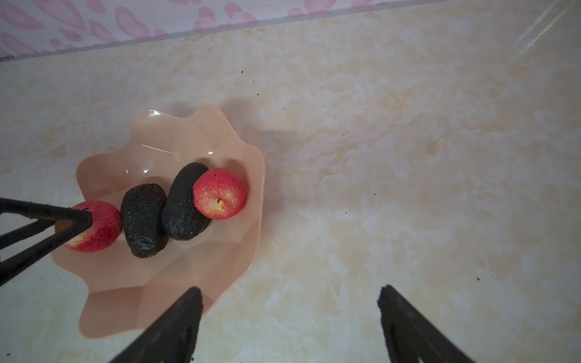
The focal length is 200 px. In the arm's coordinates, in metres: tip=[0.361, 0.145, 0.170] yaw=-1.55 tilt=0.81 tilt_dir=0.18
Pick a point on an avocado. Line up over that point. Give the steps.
Avocado: pixel (186, 222)
Going straight down, the gripper lands at: (308, 271)
Offset right in the picture ~ -0.133 m
Offset up in the picture ~ 0.051 m
Picture right, in the arm's axes = (cos(yaw), sin(yaw)) = (cos(-1.55), sin(-1.55)) = (0.021, -1.000)
Picture up, in the arm's axes = (-sin(yaw), cos(yaw)) = (1.000, 0.021)
Move = offset right * picture right + offset up * picture up = -0.133 * (0.021, -1.000) + 0.051 * (1.000, 0.021) = (0.048, 0.134) m
Goal = tip + move = (0.361, 0.145) + (0.048, 0.134) = (0.409, 0.279) m
Distance to move = sqrt(0.048**2 + 0.134**2) = 0.142 m
Lined up before moving (within 0.02 m)? 0.142 >= 0.02, so no
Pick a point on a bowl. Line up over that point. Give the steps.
Bowl: pixel (134, 286)
Going straight down, the gripper lands at: (308, 271)
Offset right in the picture ~ -0.203 m
Offset up in the picture ~ -0.015 m
Picture right, in the arm's axes = (cos(yaw), sin(yaw)) = (cos(-1.55), sin(-1.55)) = (0.021, -1.000)
Picture up, in the arm's axes = (-sin(yaw), cos(yaw)) = (1.000, 0.021)
Move = offset right * picture right + offset up * picture up = -0.203 * (0.021, -1.000) + (-0.015) * (1.000, 0.021) = (-0.019, 0.203) m
Goal = tip + move = (0.361, 0.145) + (-0.019, 0.203) = (0.342, 0.348) m
Distance to move = sqrt((-0.019)**2 + 0.203**2) = 0.204 m
Lined up before moving (within 0.02 m)? 0.204 >= 0.02, so no
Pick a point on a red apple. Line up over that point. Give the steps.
Red apple: pixel (218, 188)
Going straight down, the gripper lands at: (308, 271)
Offset right in the picture ~ -0.086 m
Offset up in the picture ~ 0.081 m
Picture right, in the arm's axes = (cos(yaw), sin(yaw)) = (cos(-1.55), sin(-1.55)) = (0.021, -1.000)
Picture up, in the arm's axes = (-sin(yaw), cos(yaw)) = (1.000, 0.021)
Move = offset right * picture right + offset up * picture up = -0.086 * (0.021, -1.000) + 0.081 * (1.000, 0.021) = (0.079, 0.088) m
Goal = tip + move = (0.361, 0.145) + (0.079, 0.088) = (0.440, 0.233) m
Distance to move = sqrt(0.079**2 + 0.088**2) = 0.118 m
Lined up before moving (within 0.02 m)? 0.118 >= 0.02, so no
